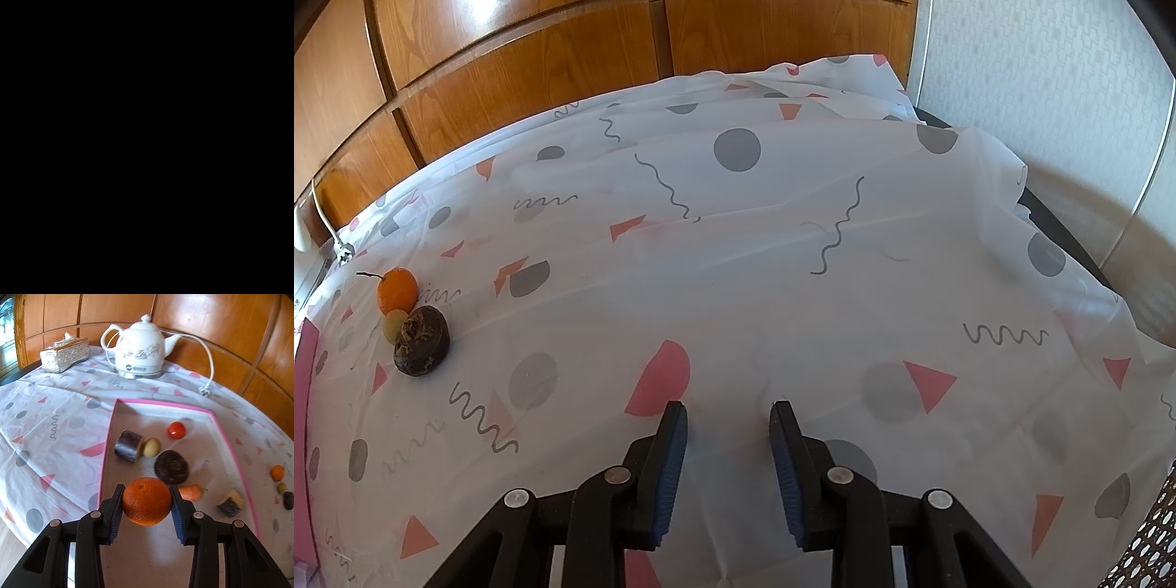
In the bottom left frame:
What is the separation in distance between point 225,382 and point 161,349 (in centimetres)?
25.0

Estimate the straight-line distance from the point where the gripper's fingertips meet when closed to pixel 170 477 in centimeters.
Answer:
3.6

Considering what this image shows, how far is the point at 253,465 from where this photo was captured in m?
0.225

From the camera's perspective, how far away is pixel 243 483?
0.506 feet

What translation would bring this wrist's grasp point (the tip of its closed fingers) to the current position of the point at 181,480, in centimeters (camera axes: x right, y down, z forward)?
(4.0, 0.0, 2.6)

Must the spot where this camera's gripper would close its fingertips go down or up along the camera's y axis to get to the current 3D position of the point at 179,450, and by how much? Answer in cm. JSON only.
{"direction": "up", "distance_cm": 3.1}

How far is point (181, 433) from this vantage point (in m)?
0.207

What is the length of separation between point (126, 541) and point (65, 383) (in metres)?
0.384

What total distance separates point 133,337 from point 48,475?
1.161 ft

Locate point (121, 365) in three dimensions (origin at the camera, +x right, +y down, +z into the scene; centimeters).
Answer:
(-7.1, -21.2, 34.6)

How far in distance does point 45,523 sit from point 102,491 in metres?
0.085

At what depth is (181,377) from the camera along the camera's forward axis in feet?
1.383

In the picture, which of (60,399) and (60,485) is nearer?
(60,485)

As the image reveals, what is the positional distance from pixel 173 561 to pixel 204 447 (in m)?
0.178

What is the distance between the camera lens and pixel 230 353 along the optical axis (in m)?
0.326

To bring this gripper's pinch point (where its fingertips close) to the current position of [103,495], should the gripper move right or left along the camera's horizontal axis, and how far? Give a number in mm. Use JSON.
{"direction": "left", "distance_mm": 43}

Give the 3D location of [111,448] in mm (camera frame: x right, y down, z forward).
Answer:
(-46, 9, 179)

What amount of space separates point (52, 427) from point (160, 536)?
232 mm

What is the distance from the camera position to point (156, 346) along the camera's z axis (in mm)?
303

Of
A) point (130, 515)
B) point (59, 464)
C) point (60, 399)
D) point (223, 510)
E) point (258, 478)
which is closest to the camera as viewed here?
point (130, 515)

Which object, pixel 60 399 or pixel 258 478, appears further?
pixel 60 399

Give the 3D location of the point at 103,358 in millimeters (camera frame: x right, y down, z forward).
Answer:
(-163, -318, 445)

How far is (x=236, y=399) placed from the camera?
1.282 ft

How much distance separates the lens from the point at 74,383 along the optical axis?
0.309 m

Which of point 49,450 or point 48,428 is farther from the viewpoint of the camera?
point 48,428

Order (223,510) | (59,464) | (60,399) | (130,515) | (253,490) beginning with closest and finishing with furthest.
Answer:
1. (130,515)
2. (223,510)
3. (59,464)
4. (253,490)
5. (60,399)

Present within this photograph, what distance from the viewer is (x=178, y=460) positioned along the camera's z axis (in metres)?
0.163
